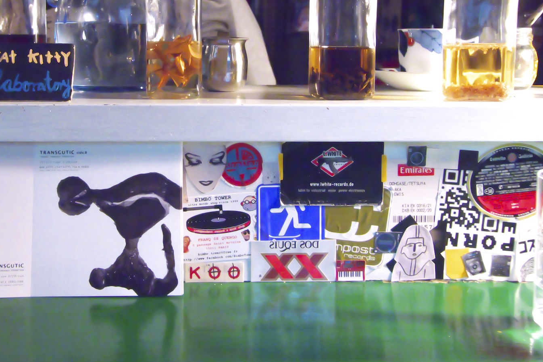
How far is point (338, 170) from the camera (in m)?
0.561
